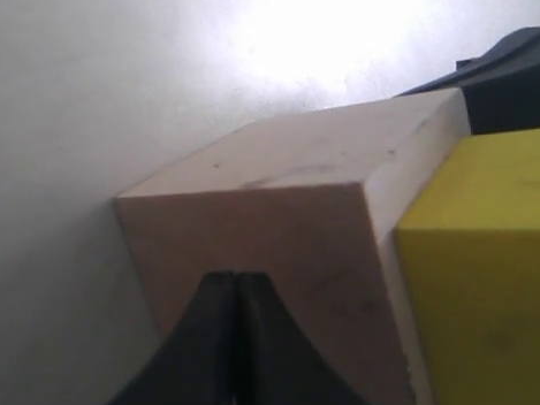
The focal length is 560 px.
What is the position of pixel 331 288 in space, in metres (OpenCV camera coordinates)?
(0.014, 0.020, 0.134)

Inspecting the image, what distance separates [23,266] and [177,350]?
0.074 m

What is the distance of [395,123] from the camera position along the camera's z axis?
0.155 meters

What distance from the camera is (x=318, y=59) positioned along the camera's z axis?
0.268m

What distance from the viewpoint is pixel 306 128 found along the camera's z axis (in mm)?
182

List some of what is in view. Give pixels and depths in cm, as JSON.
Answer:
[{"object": "large cube", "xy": [260, 206], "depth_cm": 13.5}]

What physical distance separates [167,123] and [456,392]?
0.372 feet

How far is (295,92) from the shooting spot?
0.818 feet

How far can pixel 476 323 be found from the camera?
12.8cm

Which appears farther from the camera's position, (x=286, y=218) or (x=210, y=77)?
(x=210, y=77)

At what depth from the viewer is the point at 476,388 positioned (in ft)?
0.448

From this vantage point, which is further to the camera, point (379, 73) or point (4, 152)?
point (379, 73)

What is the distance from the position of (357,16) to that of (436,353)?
21.6 cm

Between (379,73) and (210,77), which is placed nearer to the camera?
(210,77)

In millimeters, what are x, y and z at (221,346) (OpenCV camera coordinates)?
(-7, 22, 88)

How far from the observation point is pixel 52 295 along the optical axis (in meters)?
0.147

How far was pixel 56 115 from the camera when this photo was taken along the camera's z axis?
0.493 feet

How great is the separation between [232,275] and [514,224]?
0.185ft
